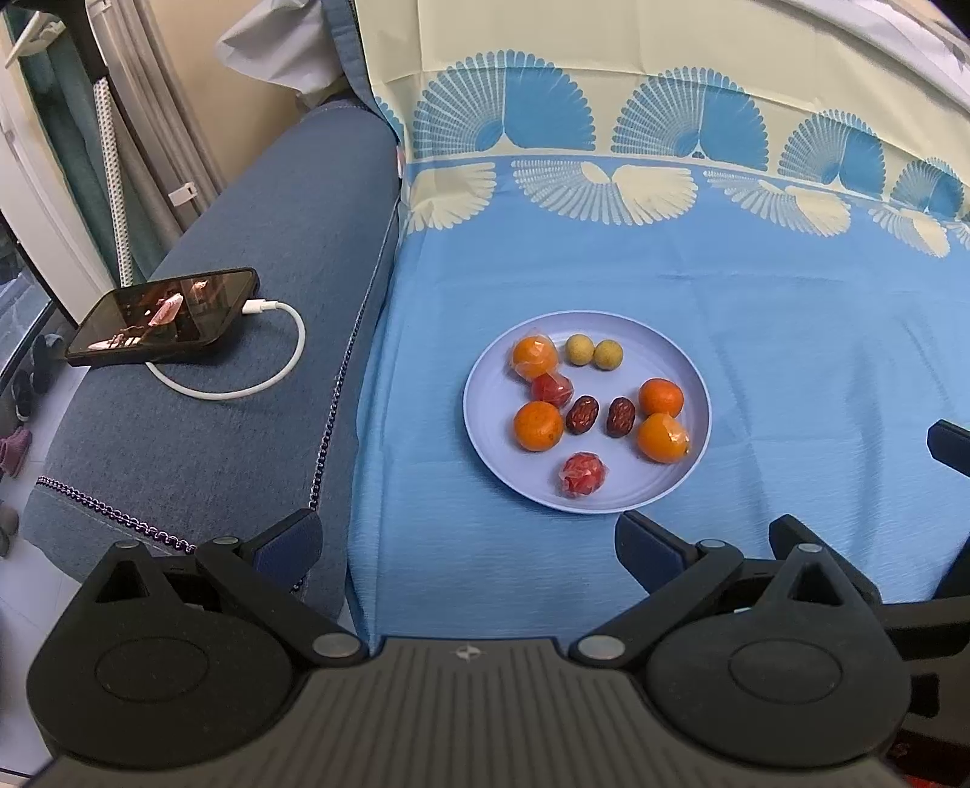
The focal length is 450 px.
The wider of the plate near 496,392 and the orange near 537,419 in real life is the plate.
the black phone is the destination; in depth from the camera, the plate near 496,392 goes closer
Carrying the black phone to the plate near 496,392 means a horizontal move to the right in the frame.
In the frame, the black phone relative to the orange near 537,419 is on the left.
